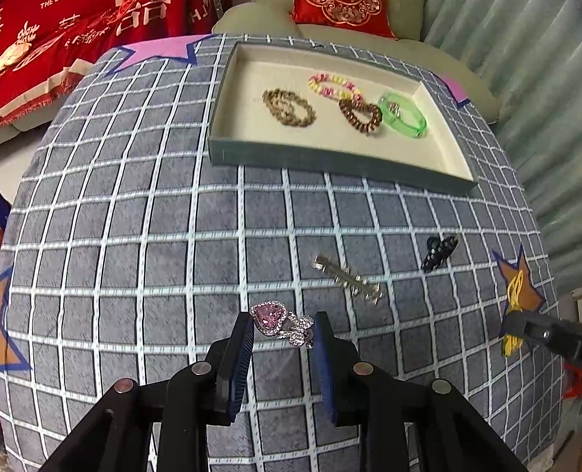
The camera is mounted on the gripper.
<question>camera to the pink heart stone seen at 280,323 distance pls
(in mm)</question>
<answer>roughly 127 millimetres</answer>
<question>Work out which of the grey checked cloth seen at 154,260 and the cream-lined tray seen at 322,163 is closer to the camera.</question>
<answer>the grey checked cloth</answer>
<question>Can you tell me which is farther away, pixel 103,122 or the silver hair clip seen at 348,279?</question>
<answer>pixel 103,122</answer>
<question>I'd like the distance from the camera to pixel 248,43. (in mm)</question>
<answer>roughly 282 millimetres</answer>
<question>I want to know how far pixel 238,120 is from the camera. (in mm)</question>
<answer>roughly 248 millimetres</answer>
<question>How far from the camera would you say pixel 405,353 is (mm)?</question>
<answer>roughly 182 millimetres</answer>
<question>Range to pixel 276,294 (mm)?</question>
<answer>roughly 185 millimetres</answer>
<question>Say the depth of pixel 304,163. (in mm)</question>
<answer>roughly 225 millimetres</answer>
